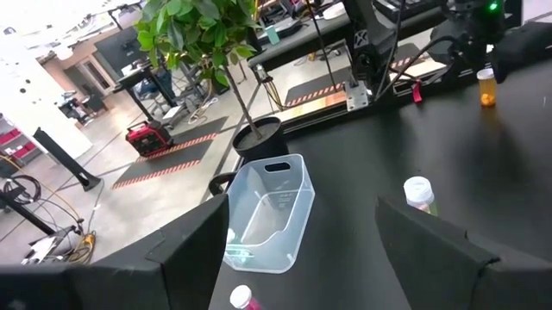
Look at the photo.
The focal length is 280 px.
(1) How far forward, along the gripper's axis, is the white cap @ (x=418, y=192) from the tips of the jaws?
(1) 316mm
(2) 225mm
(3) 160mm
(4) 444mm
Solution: 2
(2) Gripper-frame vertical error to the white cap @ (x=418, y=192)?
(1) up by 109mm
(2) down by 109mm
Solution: 2
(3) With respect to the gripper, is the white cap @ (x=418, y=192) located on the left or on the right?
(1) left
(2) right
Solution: 2
